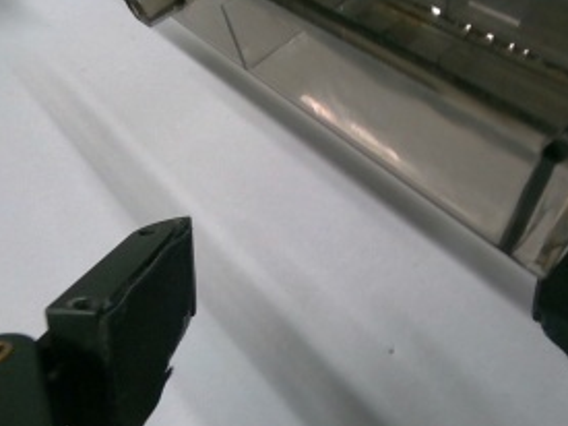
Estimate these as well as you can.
which one is more distant pixel (306, 185) or pixel (83, 305) Answer: Pixel (306, 185), I'd say.
Where along the depth axis is pixel (482, 323), counting from the camera in m? Answer: Around 0.130 metres.
Give the depth of pixel (215, 402) relative to the camera. I need it in m. Answer: It's roughly 0.134 metres from the lens.
If I'm looking through this camera, how far away is pixel (176, 422) in m? Answer: 0.133 metres, roughly.
Which one is closer up, pixel (308, 338) or pixel (122, 311)? Answer: That's pixel (122, 311).
